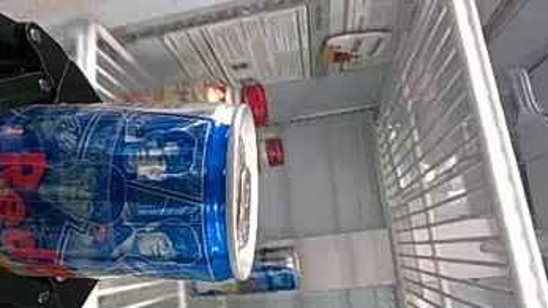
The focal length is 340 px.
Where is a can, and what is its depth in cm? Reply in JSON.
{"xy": [112, 187], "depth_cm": 9.7}
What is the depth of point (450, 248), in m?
0.482
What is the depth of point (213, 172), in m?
0.093
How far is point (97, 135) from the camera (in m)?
0.102
